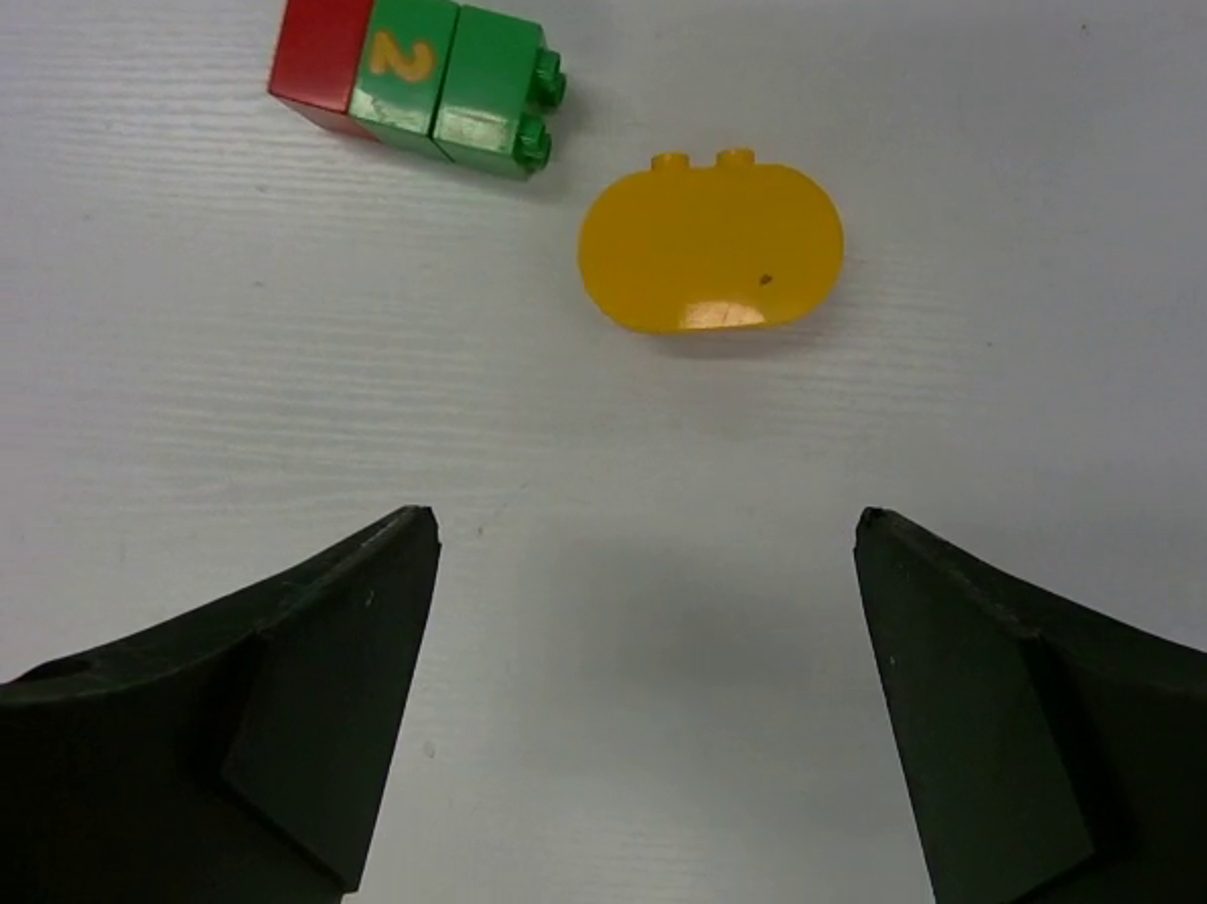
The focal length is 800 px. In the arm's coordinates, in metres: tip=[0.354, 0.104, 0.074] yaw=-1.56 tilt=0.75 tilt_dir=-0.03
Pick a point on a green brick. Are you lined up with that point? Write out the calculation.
Green brick: at (502, 71)
Spot straight below the gripper: (636, 461)
Error right in the picture ≈ -0.031 m
Error up in the picture ≈ 0.095 m
Picture right, in the arm's axes = (cos(yaw), sin(yaw)) = (cos(-1.56), sin(-1.56)) = (0.011, -1.000)
Picture up, in the arm's axes = (-sin(yaw), cos(yaw)) = (1.000, 0.011)
Move = error right × picture right + error up × picture up = -0.031 × (0.011, -1.000) + 0.095 × (1.000, 0.011) = (0.095, 0.032) m
Goal = tip + move = (0.354, 0.104) + (0.095, 0.032) = (0.449, 0.136) m
Distance to move = √(0.095² + 0.032²) = 0.100 m
Lined up (within 0.02 m)? 0.100 ≥ 0.02, so no
